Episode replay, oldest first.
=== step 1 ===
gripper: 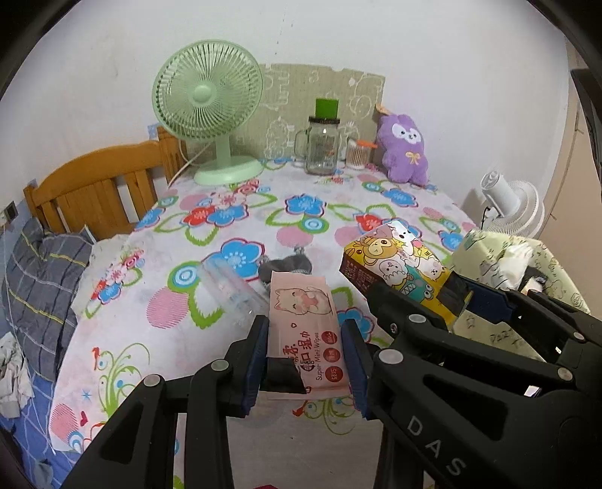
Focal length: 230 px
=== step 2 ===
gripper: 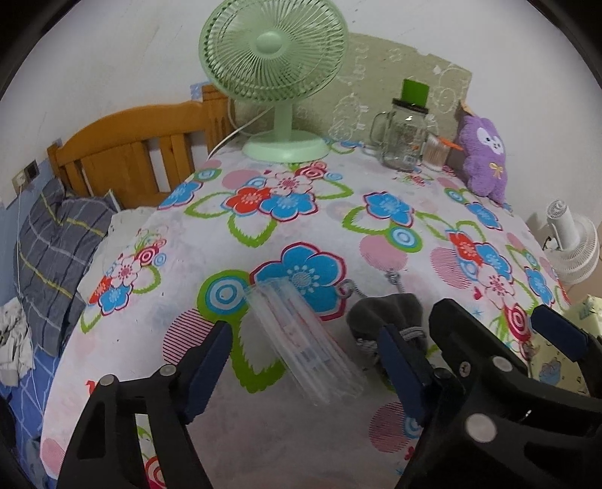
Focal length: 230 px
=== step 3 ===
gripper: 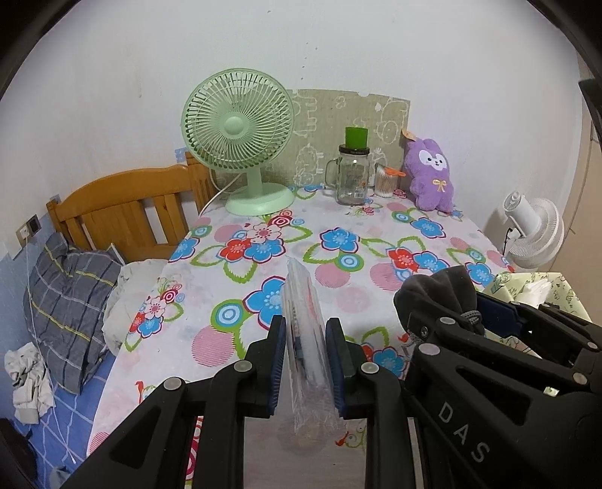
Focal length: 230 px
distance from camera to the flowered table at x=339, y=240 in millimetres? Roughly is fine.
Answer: 426
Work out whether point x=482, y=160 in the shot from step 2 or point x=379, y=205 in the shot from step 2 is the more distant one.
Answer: point x=482, y=160 in the shot from step 2
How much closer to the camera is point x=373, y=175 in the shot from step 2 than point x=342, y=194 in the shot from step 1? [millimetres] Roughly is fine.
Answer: 81
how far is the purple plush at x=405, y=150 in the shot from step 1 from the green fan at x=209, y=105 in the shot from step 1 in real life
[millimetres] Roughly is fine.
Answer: 467
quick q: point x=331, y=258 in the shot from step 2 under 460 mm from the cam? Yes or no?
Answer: yes
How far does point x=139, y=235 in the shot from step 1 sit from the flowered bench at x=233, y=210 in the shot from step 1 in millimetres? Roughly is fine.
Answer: 182
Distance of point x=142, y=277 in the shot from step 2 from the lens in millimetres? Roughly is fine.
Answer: 194
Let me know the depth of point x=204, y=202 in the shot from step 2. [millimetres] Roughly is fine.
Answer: 285
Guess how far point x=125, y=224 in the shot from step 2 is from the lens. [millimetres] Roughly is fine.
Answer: 406
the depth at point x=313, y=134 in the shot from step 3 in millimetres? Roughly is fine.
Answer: 566
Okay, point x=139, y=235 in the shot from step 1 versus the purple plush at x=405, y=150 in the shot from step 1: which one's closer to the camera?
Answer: point x=139, y=235 in the shot from step 1
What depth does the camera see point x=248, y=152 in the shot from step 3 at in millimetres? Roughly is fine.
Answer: 391
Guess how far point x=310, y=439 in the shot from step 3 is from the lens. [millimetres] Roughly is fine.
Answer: 173
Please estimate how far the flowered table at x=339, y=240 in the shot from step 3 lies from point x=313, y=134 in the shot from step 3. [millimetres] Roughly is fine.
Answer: 344
